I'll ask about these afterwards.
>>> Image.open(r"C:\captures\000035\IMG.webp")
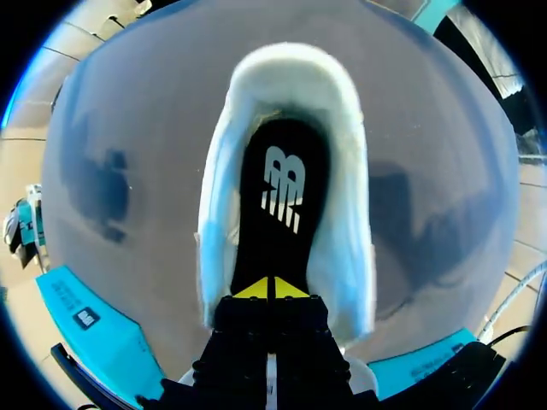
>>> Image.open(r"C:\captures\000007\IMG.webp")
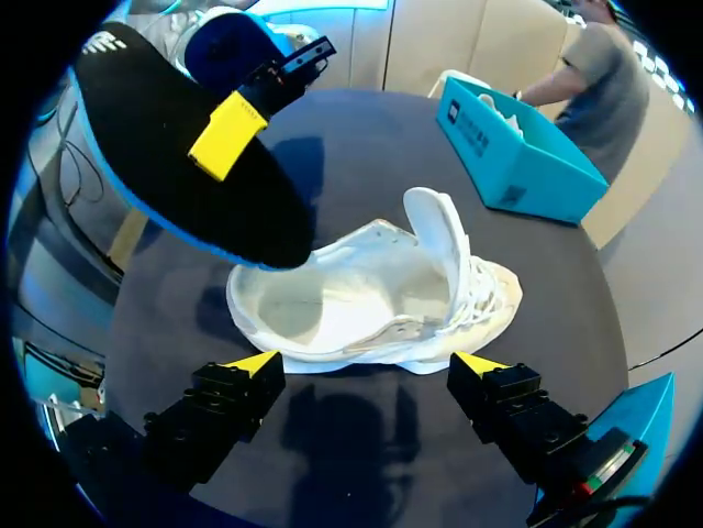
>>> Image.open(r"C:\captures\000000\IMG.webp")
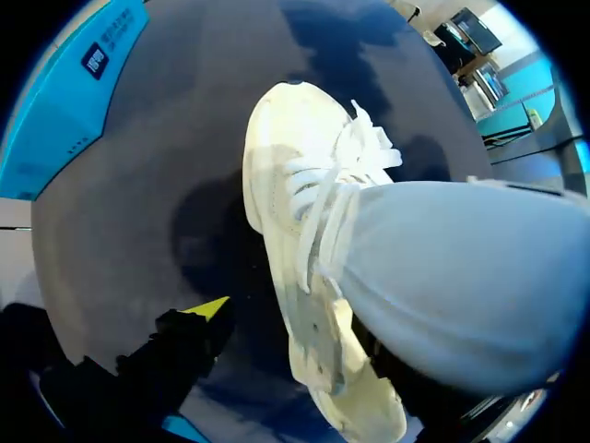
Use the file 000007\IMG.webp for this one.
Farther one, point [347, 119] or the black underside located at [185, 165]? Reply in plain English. From the camera's viewpoint, the farther of point [347, 119] and the black underside located at [185, 165] is point [347, 119].
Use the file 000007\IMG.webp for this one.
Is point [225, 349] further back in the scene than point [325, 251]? yes
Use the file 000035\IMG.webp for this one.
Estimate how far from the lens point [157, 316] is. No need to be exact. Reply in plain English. The distance between the lens and point [157, 316] is 0.20 m.
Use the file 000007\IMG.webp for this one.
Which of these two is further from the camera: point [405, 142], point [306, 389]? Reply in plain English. Comparing how far point [405, 142] and point [306, 389] are from the camera, the farther is point [405, 142].
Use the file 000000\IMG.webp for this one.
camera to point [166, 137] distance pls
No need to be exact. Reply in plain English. Measured from the camera, point [166, 137] is 0.15 m away.
